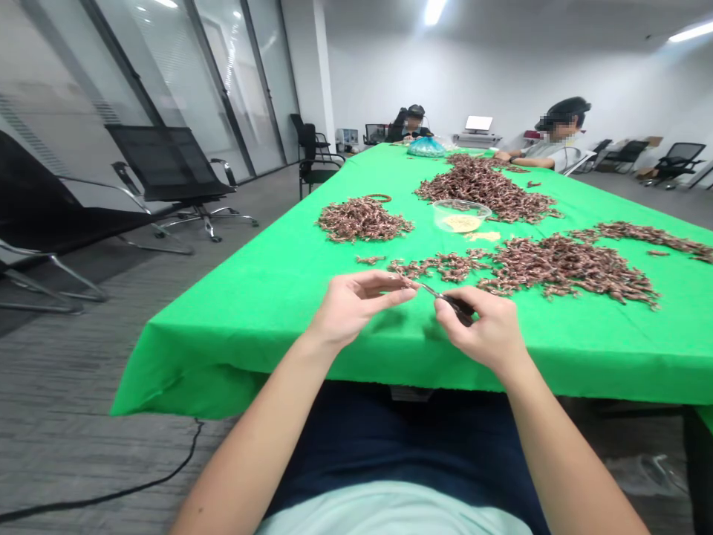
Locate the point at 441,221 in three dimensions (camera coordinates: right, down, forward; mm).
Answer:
(212, -151, 562)

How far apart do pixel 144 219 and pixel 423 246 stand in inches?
95.49

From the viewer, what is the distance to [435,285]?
14.65 inches

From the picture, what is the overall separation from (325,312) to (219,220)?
2276mm

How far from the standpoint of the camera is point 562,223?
57.8 centimetres

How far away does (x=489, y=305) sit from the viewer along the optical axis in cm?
22.9

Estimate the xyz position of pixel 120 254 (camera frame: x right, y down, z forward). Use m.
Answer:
(-1.472, -0.107, 1.719)

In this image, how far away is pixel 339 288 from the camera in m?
0.269

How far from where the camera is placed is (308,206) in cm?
65.8

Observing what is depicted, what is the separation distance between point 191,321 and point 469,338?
12.76 inches

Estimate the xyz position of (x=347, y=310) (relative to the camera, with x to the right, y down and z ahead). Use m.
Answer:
(-0.008, 0.059, 0.247)

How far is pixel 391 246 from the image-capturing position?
479 millimetres

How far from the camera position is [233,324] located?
311 millimetres

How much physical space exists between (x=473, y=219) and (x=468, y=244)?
4.71 inches

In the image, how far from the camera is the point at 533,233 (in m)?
0.527

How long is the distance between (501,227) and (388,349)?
513mm

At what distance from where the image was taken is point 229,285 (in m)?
0.373

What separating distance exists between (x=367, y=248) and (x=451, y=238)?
20.1 centimetres
